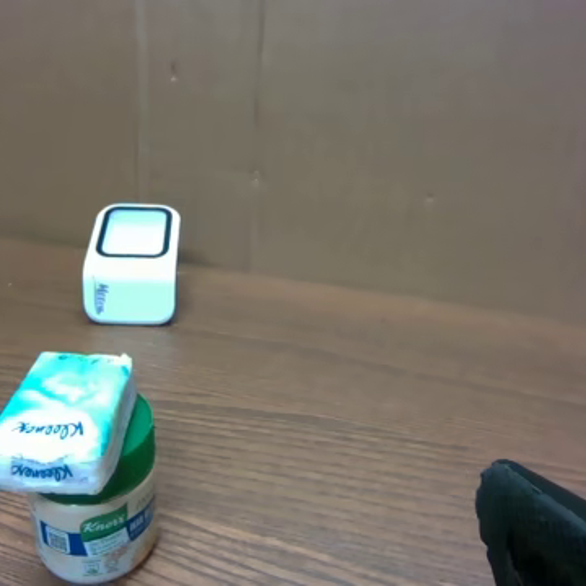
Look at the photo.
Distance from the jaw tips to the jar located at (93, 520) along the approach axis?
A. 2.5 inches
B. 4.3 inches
B
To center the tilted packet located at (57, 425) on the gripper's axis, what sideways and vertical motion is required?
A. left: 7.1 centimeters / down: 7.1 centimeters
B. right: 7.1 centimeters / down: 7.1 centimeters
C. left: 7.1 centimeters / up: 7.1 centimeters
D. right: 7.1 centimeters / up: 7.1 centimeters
A
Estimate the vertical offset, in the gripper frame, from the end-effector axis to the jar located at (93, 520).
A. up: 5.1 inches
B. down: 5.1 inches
B
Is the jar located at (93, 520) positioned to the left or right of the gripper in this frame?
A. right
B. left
B
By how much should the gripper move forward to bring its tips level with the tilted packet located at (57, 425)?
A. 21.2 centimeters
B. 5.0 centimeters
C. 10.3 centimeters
C
